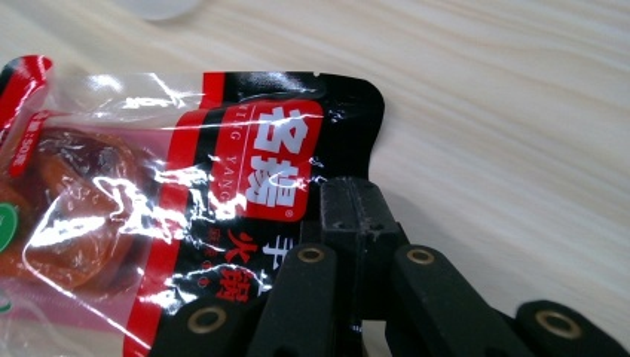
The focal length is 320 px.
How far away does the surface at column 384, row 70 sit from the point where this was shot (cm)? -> About 13.4 centimetres
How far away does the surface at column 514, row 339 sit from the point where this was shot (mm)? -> About 48 millimetres
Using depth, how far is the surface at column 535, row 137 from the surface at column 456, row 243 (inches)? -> About 2.0 inches
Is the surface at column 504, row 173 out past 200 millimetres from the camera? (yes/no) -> No
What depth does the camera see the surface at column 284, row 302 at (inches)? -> About 2.2 inches
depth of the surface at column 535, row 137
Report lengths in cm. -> About 11.7 centimetres
